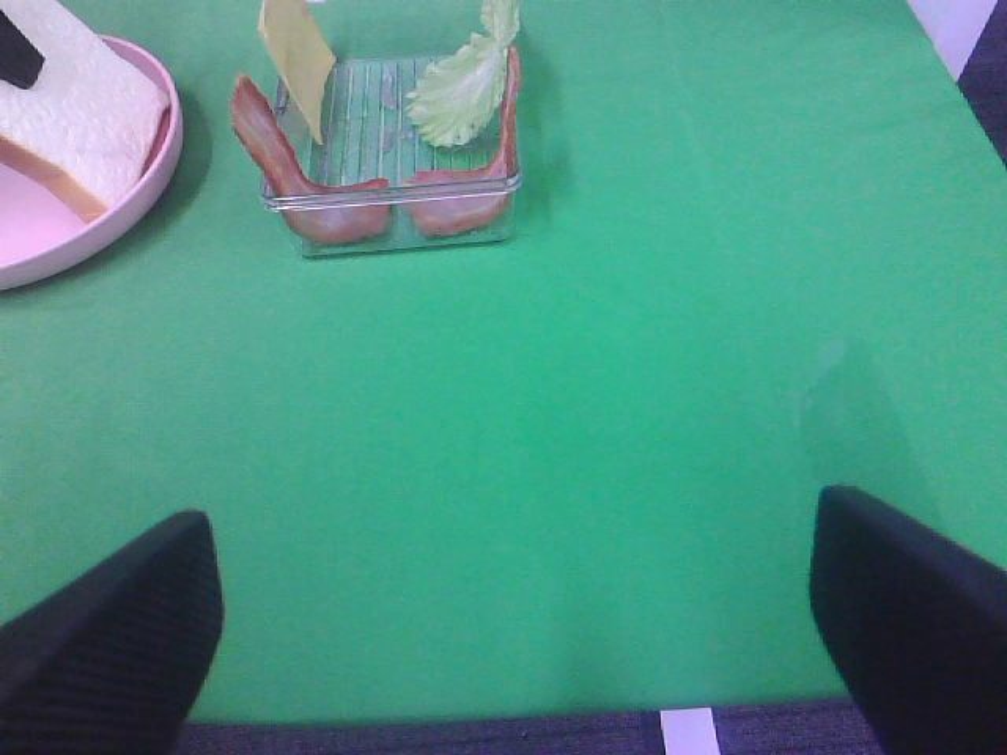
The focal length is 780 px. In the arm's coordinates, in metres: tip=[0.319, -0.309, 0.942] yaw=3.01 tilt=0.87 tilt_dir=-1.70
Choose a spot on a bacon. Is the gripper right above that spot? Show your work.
Bacon: pixel (331, 224)
Spot straight below the gripper: (492, 694)
Gap right in the image ≈ -0.087 m
Gap up in the image ≈ 0.231 m
Image right, in the arm's axes = (cos(yaw), sin(yaw)) = (cos(3.01), sin(3.01)) = (-0.991, 0.131)
Image up, in the arm's axes = (-sin(yaw), cos(yaw)) = (-0.131, -0.991)
Move = gap right × image right + gap up × image up = -0.087 × (-0.991, 0.131) + 0.231 × (-0.131, -0.991) = (0.056, -0.240) m
Goal = tip + move = (0.319, -0.309) + (0.056, -0.240) = (0.375, -0.549) m
Distance to move = √(0.056² + (-0.240)²) = 0.246 m
Lined up (within 0.02 m)? 0.246 ≥ 0.02, so no
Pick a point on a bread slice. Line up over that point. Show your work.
Bread slice: pixel (79, 132)
Spot straight below the gripper: (492, 694)
Gap right in the image ≈ -0.238 m
Gap up in the image ≈ 0.299 m
Image right, in the arm's axes = (cos(yaw), sin(yaw)) = (cos(3.01), sin(3.01)) = (-0.991, 0.131)
Image up, in the arm's axes = (-sin(yaw), cos(yaw)) = (-0.131, -0.991)
Move = gap right × image right + gap up × image up = -0.238 × (-0.991, 0.131) + 0.299 × (-0.131, -0.991) = (0.197, -0.327) m
Goal = tip + move = (0.319, -0.309) + (0.197, -0.327) = (0.516, -0.636) m
Distance to move = √(0.197² + (-0.327)²) = 0.382 m
Lined up before the move (within 0.02 m)? 0.382 ≥ 0.02, so no
